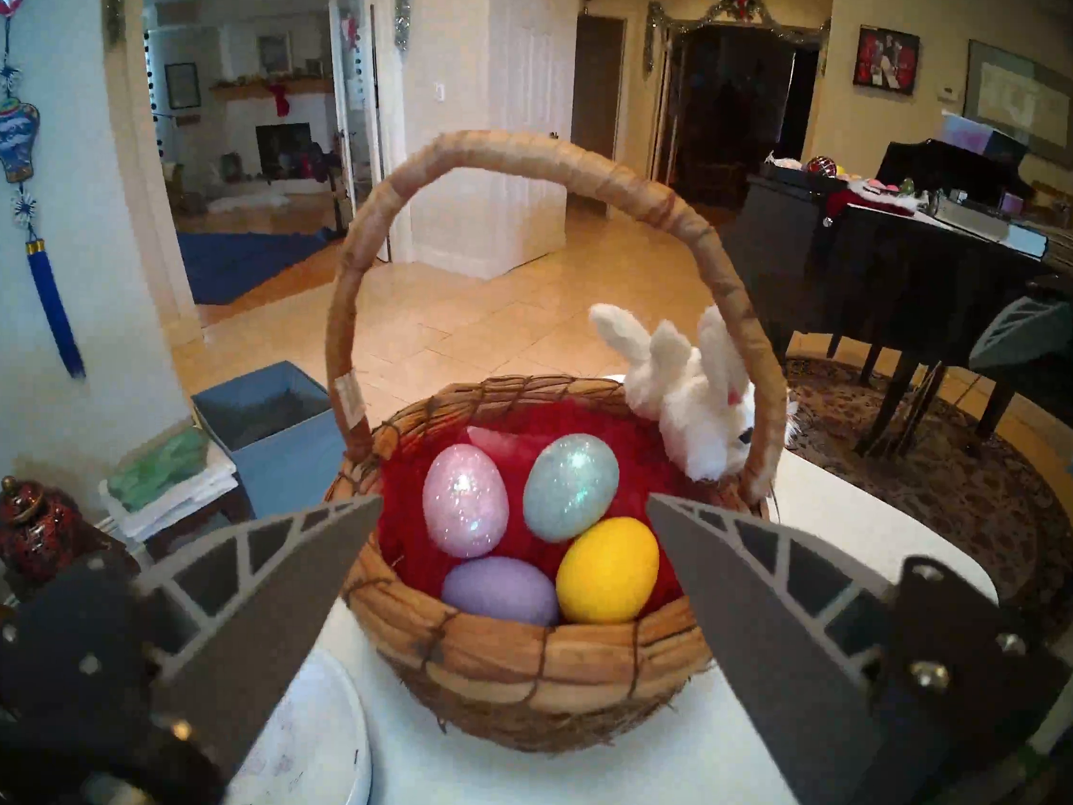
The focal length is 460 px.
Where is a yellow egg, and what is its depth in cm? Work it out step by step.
Position in the image: (609, 569)
Edges: (558, 570), (657, 570)
Span in pixels = 657 - 558 = 99 px
True span ≈ 4.3 cm
Distance from the camera = focal length · true span / span in pixels = 460 · 4.3 / 99 = 20.0 cm
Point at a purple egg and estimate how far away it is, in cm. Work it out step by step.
Position in the image: (507, 589)
Edges: (445, 578), (556, 596)
Span in pixels = √((556 - 445)² + (596 - 578)²) = 112 px
True span ≈ 5.0 cm
Distance from the camera = focal length · true span / span in pixels = 460 · 5.0 / 112 = 20.5 cm
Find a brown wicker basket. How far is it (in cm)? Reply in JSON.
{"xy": [524, 687], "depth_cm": 16.0}
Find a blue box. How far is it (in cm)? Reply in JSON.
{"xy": [269, 415], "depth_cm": 149.9}
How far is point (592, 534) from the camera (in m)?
0.203
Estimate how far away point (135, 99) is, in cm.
174.1
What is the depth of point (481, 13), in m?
2.434
